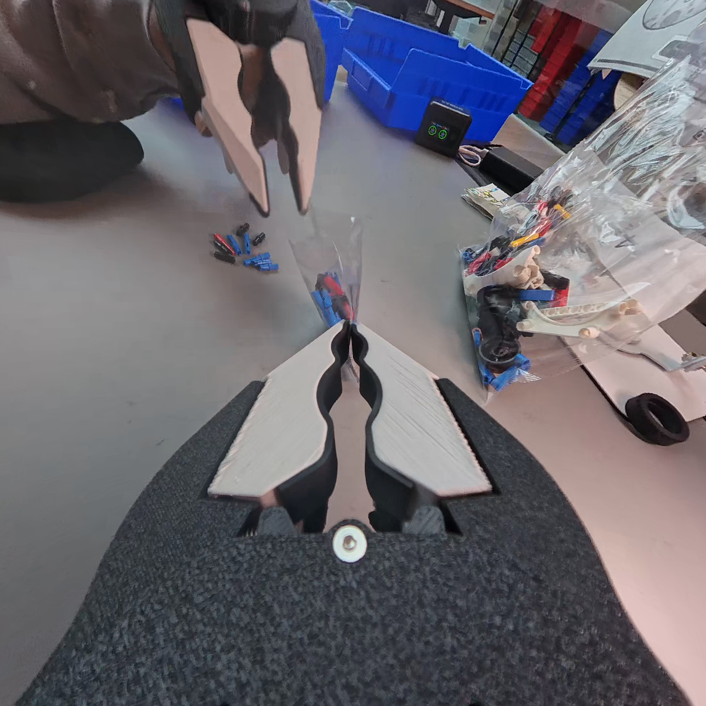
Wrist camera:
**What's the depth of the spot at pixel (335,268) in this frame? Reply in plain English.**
Maybe 6 inches.

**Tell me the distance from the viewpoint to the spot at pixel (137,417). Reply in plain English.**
About 6 inches from the camera.

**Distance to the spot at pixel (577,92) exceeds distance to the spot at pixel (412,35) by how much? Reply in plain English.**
I'd say 113 inches.

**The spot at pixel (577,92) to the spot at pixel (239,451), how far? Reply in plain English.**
207 inches

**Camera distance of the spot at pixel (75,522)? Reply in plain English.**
Depth: 5 inches.

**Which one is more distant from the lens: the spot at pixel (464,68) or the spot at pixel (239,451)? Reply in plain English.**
It's the spot at pixel (464,68).

